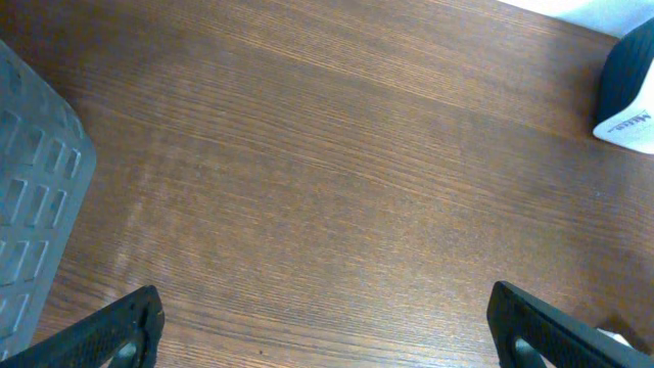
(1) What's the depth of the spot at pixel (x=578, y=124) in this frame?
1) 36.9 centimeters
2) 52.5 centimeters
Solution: 1)
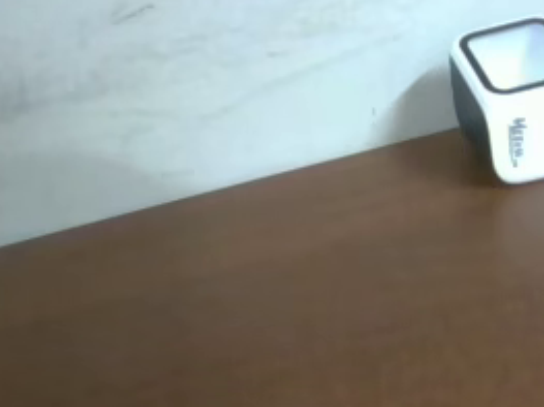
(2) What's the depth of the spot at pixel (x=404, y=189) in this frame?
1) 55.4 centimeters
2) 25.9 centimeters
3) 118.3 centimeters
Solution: 1)
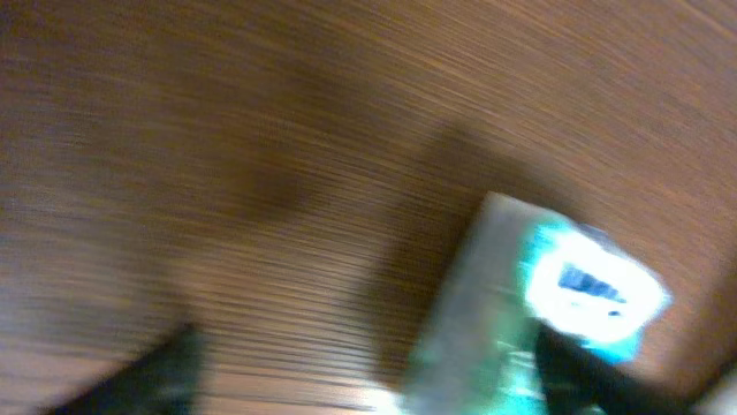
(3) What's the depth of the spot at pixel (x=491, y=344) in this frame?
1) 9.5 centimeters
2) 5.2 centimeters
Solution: 1)
